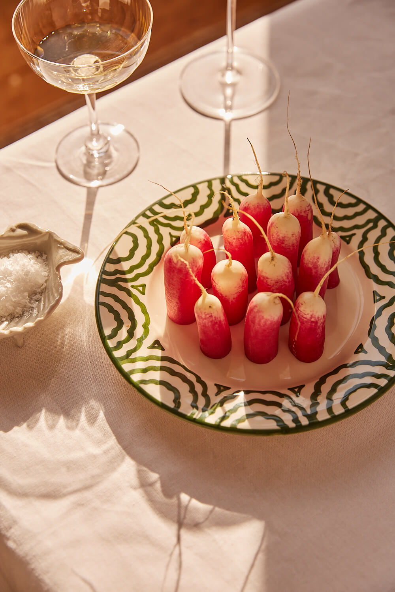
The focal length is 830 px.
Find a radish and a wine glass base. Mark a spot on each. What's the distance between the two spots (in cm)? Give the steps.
Radish: at (300, 205), depth ≈ 55.1 cm
Wine glass base: at (230, 84), depth ≈ 72.2 cm
Offset across the image ≈ 13.0 cm
Depth offset = 72.2 - 55.1 = 17.1 cm
Straight-line distance = √(offset across the image² + depth offset²) = √(13.0² + 17.1²) = 21.5 cm
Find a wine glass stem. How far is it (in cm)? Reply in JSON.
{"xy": [94, 134], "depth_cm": 66.3}
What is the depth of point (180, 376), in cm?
52.3
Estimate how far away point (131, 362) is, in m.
0.525
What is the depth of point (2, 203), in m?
0.644
